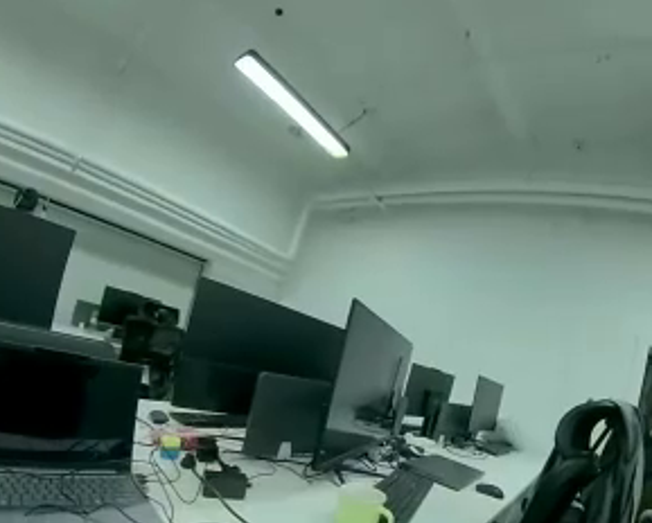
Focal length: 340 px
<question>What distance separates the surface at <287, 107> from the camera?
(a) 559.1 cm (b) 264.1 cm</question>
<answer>b</answer>
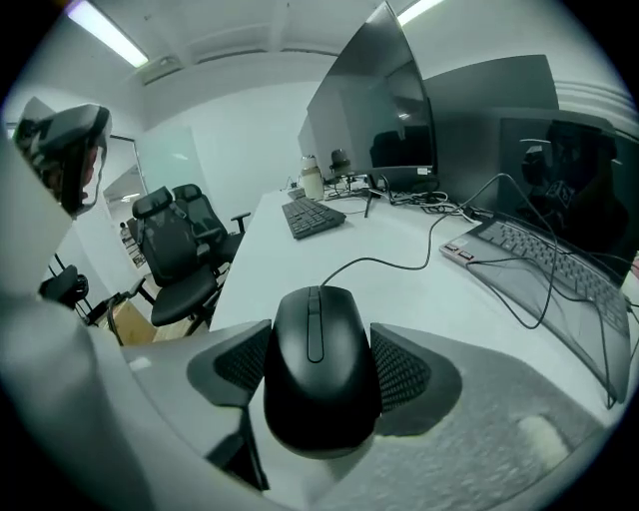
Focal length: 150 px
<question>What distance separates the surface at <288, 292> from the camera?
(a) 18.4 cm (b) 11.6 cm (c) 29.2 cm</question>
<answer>a</answer>
